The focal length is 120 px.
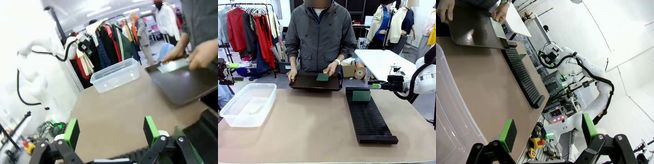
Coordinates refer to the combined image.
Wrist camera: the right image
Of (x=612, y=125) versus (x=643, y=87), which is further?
(x=643, y=87)

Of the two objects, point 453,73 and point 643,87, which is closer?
point 453,73

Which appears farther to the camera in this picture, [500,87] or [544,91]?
[544,91]

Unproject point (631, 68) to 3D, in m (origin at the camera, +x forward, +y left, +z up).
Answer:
(3.782, -3.219, 0.567)

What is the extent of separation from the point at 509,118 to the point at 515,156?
0.578 feet

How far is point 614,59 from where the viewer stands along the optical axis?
152.74 inches

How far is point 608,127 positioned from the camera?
10.765ft

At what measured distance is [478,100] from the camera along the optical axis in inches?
16.57

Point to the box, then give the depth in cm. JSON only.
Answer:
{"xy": [446, 112], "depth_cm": 27.6}

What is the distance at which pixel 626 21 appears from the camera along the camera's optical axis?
321.4 cm

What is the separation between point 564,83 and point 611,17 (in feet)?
9.75

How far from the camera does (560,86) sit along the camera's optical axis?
2.69 metres

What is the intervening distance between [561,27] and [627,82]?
3195 mm

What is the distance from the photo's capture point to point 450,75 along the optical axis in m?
0.25

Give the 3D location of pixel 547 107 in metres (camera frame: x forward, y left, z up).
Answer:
(2.956, -0.068, -0.571)

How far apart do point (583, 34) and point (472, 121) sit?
4.30 metres

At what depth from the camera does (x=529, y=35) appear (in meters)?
1.51

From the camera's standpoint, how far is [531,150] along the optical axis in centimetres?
73.3

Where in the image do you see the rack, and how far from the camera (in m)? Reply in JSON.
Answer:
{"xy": [523, 73], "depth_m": 0.844}
